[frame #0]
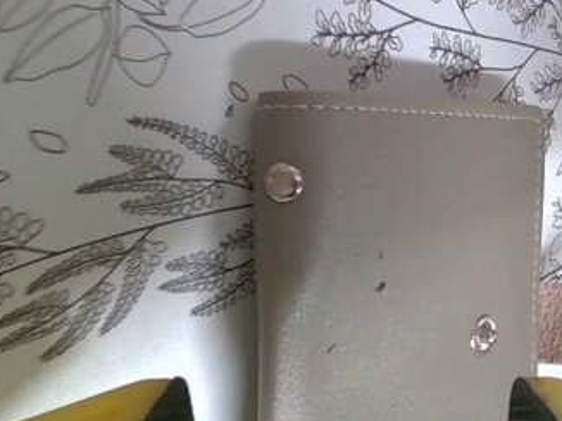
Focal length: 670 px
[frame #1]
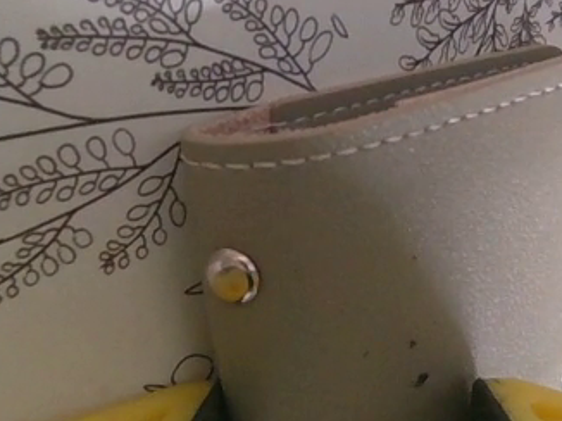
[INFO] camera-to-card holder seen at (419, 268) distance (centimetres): 8.2
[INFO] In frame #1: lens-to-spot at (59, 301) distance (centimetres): 8.1
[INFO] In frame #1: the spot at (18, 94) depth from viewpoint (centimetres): 7.2
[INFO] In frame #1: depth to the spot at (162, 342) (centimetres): 9.0
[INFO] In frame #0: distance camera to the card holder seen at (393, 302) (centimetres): 12.9
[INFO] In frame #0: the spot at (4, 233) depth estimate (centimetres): 10.2
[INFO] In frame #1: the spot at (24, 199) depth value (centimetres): 7.6
